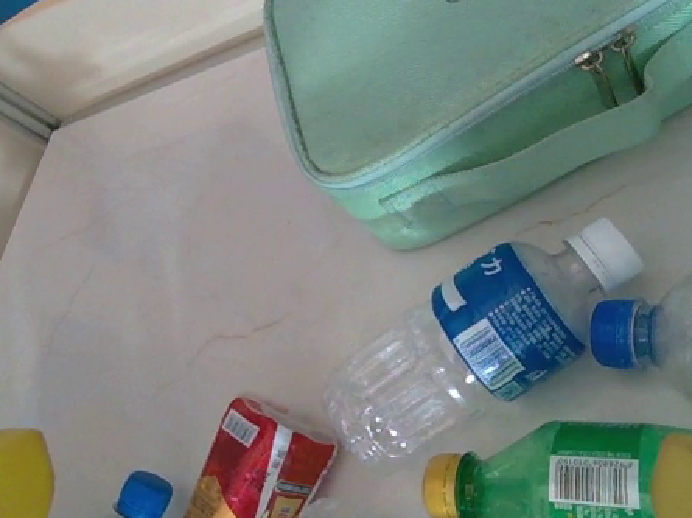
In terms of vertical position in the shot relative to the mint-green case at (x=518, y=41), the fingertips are further down.
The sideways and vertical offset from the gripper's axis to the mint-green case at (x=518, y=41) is 7.9 centimeters right and 2.8 centimeters up.
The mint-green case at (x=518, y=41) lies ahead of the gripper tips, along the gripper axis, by 23.3 centimeters.
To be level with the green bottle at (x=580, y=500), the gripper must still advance 8.5 centimeters.
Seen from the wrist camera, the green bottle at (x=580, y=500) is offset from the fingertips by 8.3 centimeters right.
